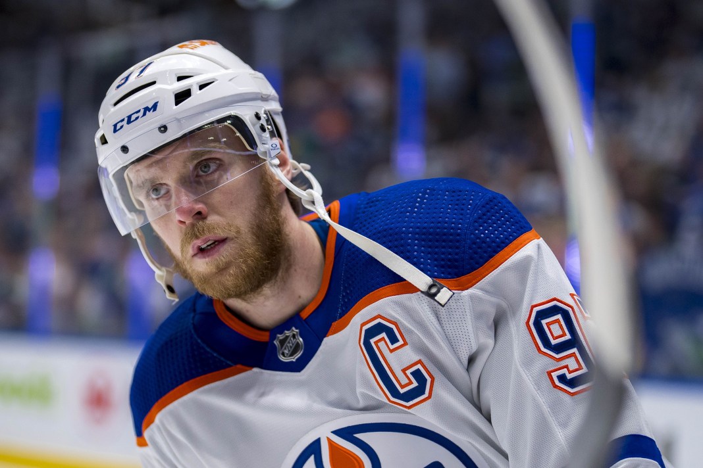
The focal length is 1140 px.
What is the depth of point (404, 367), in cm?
112.9
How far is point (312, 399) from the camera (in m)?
1.19
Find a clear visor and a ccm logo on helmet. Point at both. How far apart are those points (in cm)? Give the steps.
Clear visor: at (179, 173), depth ≈ 117.2 cm
Ccm logo on helmet: at (134, 116), depth ≈ 116.3 cm
Difference across the image ≈ 7.3 cm
Depth difference = 117.2 − 116.3 = 0.9 cm
Total distance = √(difference across the image² + depth difference²) = √(7.3² + 0.9²) = 7.4 cm
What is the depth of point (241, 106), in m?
1.20
